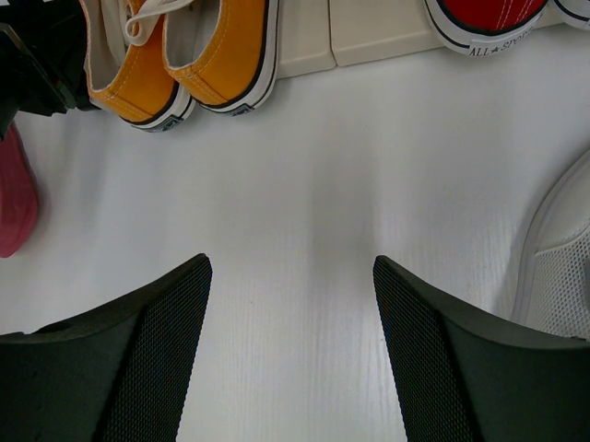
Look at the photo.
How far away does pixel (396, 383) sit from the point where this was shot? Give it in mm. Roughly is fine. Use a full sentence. From where the picture was taken, pixel (396, 383) is about 120mm away.
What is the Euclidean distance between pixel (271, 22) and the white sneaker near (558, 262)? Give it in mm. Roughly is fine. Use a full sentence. Measured point to point, pixel (271, 22) and the white sneaker near (558, 262) are 239mm apart.
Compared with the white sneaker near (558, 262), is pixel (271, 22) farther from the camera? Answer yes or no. yes
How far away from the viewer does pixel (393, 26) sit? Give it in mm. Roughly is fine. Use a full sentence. In this image, the depth of pixel (393, 26) is roughly 249mm.
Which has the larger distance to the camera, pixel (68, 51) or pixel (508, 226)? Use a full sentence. Out of pixel (68, 51) and pixel (508, 226), the one further from the camera is pixel (68, 51).
